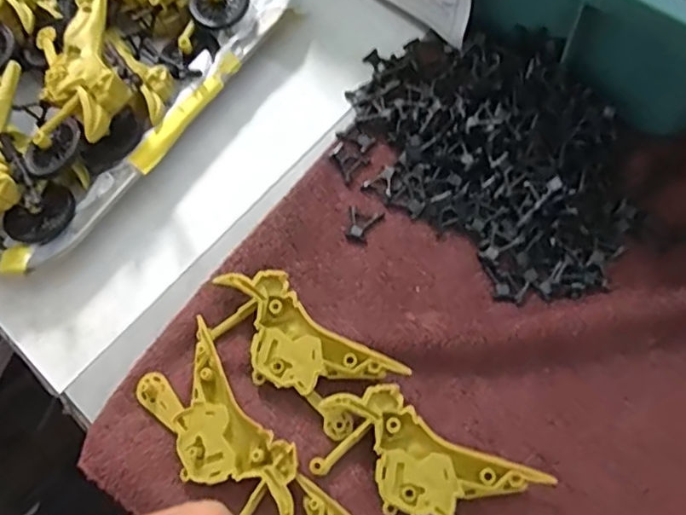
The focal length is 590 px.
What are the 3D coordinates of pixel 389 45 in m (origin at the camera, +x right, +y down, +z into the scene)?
(0.030, -0.137, 0.377)

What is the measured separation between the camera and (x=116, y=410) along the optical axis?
0.998 feet

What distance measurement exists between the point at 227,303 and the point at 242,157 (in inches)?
3.77

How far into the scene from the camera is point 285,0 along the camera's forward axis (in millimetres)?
370

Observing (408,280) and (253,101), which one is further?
(253,101)

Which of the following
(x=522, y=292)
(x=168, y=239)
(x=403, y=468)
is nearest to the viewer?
(x=403, y=468)

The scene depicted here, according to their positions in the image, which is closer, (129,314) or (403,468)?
(403,468)

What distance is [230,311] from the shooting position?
31.6 cm

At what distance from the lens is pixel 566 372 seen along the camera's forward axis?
293mm

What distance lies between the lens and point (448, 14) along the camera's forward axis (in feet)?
1.145

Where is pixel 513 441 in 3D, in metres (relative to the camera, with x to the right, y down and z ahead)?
(0.081, 0.087, 0.283)

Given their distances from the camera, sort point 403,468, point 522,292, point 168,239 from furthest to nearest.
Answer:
point 168,239 > point 522,292 > point 403,468

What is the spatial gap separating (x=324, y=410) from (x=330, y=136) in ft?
0.524

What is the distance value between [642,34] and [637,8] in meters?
0.017

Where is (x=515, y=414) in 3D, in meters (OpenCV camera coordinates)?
(0.084, 0.076, 0.288)

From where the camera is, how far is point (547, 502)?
0.893ft

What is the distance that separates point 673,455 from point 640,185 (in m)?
0.140

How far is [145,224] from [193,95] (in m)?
0.082

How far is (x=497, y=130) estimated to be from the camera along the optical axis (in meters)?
0.322

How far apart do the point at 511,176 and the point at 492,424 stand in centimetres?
12.8

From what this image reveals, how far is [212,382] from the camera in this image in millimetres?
302

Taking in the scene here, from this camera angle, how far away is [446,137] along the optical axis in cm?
33.2

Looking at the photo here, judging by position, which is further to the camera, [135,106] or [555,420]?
[135,106]
